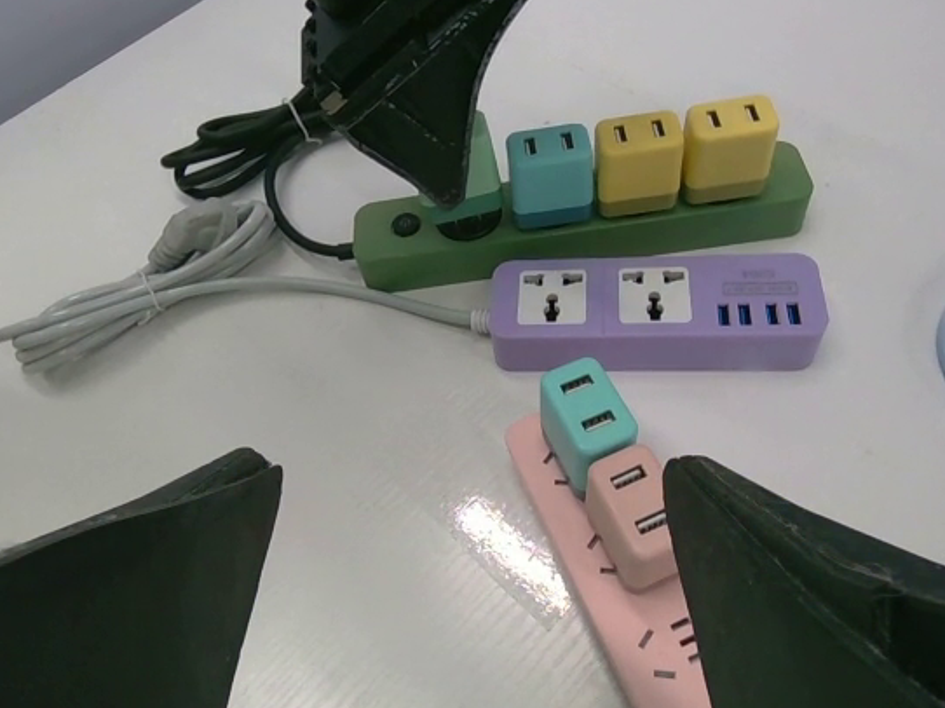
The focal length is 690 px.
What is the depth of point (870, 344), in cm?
33.3
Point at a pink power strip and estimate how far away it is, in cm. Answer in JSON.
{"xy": [645, 632], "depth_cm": 25.4}
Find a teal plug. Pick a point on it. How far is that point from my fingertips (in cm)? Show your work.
Where the fingertips would meet: pixel (468, 469), depth ~ 14.9 cm
Teal plug: pixel (551, 157), depth ~ 32.5 cm
Forward = object depth - fingertip depth = 32.5 - 14.9 = 17.6 cm
Right of the fingertips ~ 3.6 cm
Down from the fingertips ~ -12.6 cm
Total distance = sqrt(forward**2 + right**2 + down**2) = sqrt(17.6**2 + 3.6**2 + (-12.6)**2) = 21.9 cm
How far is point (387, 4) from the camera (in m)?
0.246
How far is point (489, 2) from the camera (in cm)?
25.6
